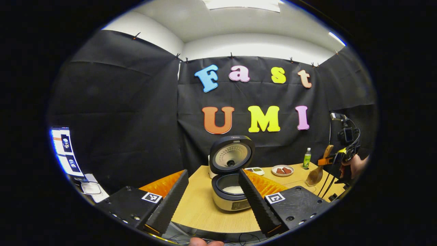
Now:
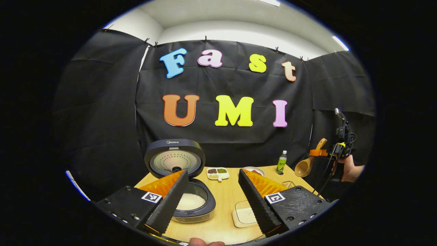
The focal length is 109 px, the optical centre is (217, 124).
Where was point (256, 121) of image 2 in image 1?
[283, 126]
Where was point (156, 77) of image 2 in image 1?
[193, 91]
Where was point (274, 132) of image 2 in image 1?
[299, 134]
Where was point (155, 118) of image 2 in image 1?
[195, 127]
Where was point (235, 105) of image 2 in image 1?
[264, 114]
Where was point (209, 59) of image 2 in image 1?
[238, 75]
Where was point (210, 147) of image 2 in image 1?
hidden
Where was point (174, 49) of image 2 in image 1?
[205, 65]
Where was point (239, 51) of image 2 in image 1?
[261, 66]
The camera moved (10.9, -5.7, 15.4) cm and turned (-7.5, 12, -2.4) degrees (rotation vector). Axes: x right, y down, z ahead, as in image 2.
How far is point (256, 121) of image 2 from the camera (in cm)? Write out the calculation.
Match in image 1: (283, 126)
Lens distortion: too large to triangulate
Depth ≈ 87.8 cm
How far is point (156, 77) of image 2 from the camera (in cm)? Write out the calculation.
Match in image 1: (193, 91)
Lens distortion: too large to triangulate
Depth ≈ 77.5 cm
